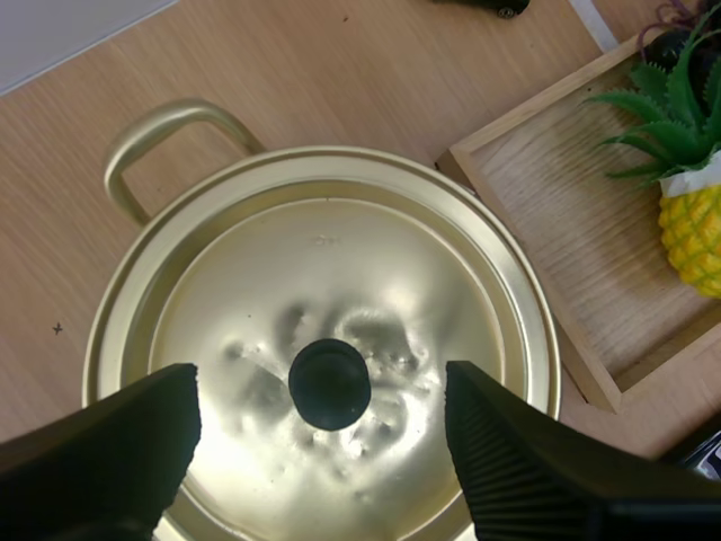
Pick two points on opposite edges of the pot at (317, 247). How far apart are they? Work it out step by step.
Actual size ~ 16.7 cm
Opposite edges: (96, 320), (551, 320)
Size in the image = 551 - 96 = 455 px
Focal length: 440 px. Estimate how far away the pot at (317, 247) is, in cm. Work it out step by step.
Distance from the camera = focal length * actual size / size in the image = 440 * 16.7 / 455 = 16.1 cm
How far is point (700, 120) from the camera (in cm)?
20.2
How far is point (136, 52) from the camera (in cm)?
23.5
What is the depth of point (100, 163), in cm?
22.9
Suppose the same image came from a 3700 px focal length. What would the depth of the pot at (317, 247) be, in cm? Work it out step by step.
Distance from the camera = focal length * actual size / size in the image = 3700 * 16.7 / 455 = 135.8 cm
